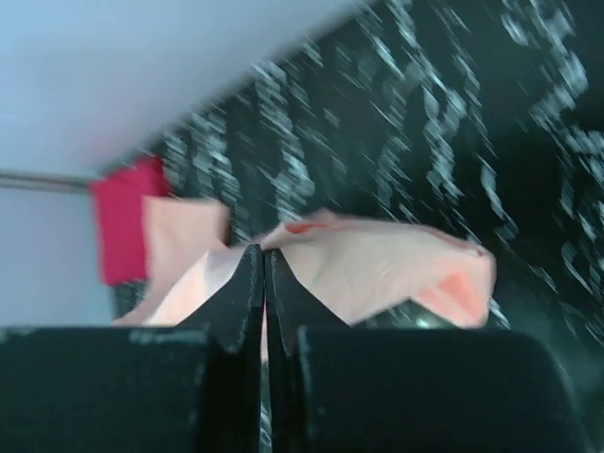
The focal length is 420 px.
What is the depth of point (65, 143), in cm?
75.5
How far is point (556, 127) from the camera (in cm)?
39.6
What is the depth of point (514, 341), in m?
0.03
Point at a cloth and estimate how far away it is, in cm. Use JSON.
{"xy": [118, 193], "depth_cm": 83.9}
